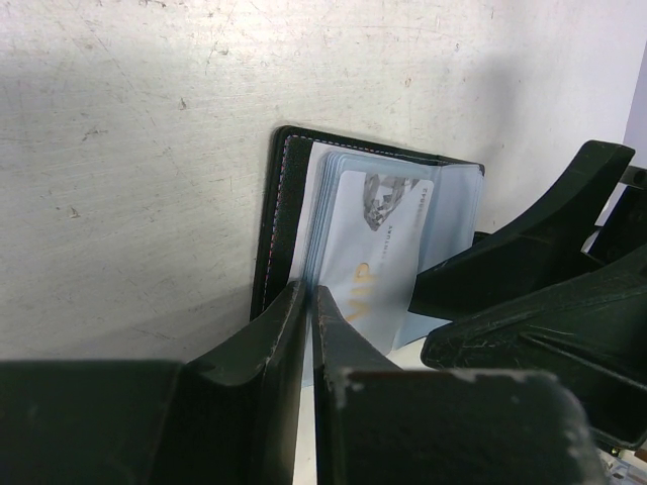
**Hey, which is nearer the camera, pixel [27, 470] or the desk near [152, 152]? Reply in plain English.**
Closer: pixel [27, 470]

**How far is it from pixel [27, 470] over to the desk near [152, 152]? Report lengths in mm. Reply in plain English.**
Straight line: 90 mm.

**Figure out whether pixel [56, 132] or pixel [436, 363] is nearer the camera. Reply in plain English.**
Pixel [56, 132] is the nearer one.

**Pixel [25, 261] is less than 53 mm from camera, true? Return a boolean.**
false

**is the camera less than 60 mm away from pixel [168, 338]
Return a boolean.**
false

